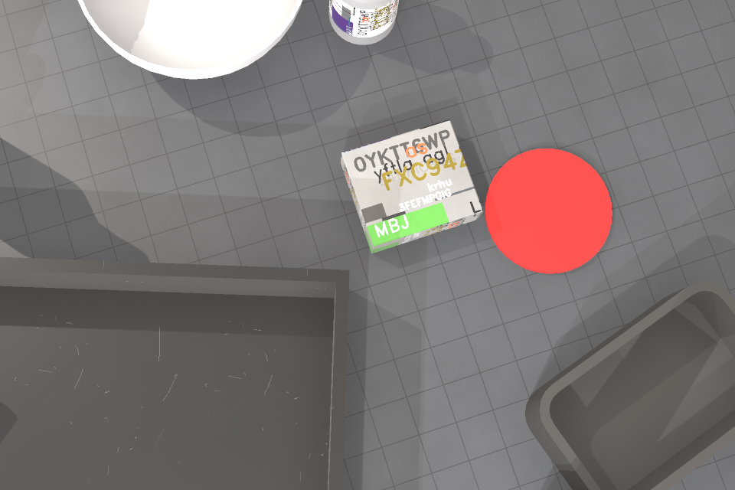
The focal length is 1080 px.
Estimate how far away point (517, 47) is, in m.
0.846
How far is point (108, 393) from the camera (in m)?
0.776
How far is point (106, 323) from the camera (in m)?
0.785
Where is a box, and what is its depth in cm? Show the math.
Location: (410, 186)
Edges: (354, 203), (466, 167)
Size in pixels = sqrt((466 - 354)^2 + (203 - 167)^2) = 118 px
True size: about 8.7 cm
Depth = focal length * true size / size in pixels = 1080 * 8.7 / 118 = 79.6 cm
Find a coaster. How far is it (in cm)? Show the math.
Location: (548, 210)
Edges: (503, 166), (592, 256)
Size in pixels = sqrt((592 - 503)^2 + (256 - 166)^2) = 127 px
True size: about 9.6 cm
Depth = focal length * true size / size in pixels = 1080 * 9.6 / 127 = 81.6 cm
